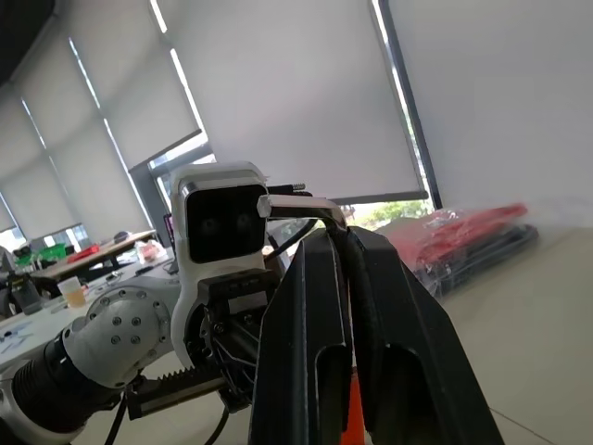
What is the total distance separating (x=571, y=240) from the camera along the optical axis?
55.1 centimetres

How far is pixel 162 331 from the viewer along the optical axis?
24.5 cm

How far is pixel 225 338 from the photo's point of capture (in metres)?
0.166

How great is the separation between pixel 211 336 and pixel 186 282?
34 mm

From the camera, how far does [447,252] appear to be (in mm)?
539

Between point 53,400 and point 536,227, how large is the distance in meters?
0.675

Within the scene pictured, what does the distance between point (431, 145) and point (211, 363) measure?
1044mm

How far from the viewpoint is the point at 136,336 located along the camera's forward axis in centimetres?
24.2

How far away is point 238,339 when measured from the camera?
164 millimetres

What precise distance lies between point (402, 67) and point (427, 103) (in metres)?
0.132

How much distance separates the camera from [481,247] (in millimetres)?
559

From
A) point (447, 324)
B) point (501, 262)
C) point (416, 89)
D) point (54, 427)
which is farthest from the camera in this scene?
point (416, 89)

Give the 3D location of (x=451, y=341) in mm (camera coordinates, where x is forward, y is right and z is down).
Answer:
(62, 27, 20)

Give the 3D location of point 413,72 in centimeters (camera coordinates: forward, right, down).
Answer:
(100.9, 33.5, -41.3)

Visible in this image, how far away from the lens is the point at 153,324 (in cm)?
24.3

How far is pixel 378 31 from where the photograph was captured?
1067mm

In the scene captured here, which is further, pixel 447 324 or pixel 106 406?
pixel 106 406

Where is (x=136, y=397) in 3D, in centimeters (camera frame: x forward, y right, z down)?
(15.6, -6.7, 7.5)

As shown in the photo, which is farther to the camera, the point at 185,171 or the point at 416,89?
the point at 416,89

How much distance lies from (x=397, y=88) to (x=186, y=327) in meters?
1.074

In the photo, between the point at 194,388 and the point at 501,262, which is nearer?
the point at 194,388

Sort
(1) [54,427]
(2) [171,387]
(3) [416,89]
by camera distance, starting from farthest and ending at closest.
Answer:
1. (3) [416,89]
2. (1) [54,427]
3. (2) [171,387]

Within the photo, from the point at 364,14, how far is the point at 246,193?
1134 millimetres
